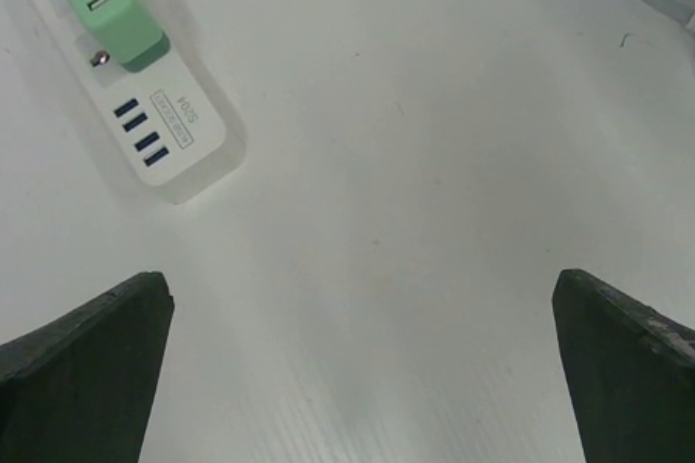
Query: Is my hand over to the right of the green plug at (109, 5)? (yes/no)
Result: Yes
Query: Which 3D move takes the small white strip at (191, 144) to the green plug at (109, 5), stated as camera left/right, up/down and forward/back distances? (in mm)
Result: Left 29 millimeters, up 59 millimeters, back 27 millimeters
